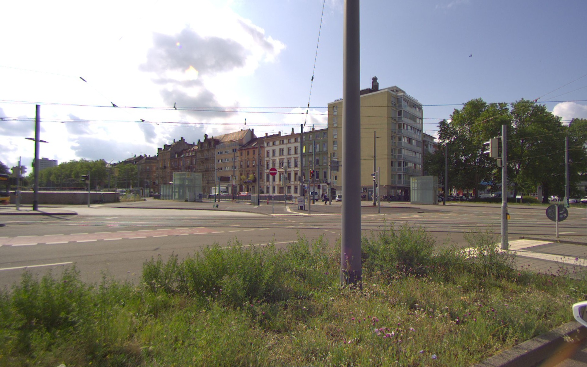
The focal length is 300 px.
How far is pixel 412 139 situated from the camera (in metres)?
70.8

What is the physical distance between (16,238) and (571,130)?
8364 centimetres

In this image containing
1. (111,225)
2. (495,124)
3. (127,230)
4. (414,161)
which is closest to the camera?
(127,230)

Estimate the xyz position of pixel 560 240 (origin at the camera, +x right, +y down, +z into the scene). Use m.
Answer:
(8.65, 1.73, 9.84)

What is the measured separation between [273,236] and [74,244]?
18.4ft

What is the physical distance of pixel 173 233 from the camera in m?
10.5

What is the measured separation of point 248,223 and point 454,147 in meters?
58.0

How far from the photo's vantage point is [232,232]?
11.0 metres

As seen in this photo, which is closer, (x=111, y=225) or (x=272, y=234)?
(x=272, y=234)

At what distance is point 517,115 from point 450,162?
54.8 feet

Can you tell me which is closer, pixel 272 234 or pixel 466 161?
pixel 272 234

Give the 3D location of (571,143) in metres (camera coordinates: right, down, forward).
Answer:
(56.42, -8.36, 61.67)

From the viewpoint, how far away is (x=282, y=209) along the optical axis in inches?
923

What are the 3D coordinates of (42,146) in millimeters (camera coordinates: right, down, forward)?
(-17831, -2619, 21229)

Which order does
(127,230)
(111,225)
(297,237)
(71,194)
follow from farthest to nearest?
(71,194) > (111,225) > (127,230) > (297,237)

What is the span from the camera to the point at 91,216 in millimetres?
16175

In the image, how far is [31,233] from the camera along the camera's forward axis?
9848 millimetres

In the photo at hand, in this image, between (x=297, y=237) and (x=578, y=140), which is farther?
(x=578, y=140)

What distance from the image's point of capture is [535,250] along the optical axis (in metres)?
8.11

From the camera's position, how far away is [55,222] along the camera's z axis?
532 inches

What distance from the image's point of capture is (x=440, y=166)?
6083 cm

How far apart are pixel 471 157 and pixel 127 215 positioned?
58.6m

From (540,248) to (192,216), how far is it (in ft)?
51.7
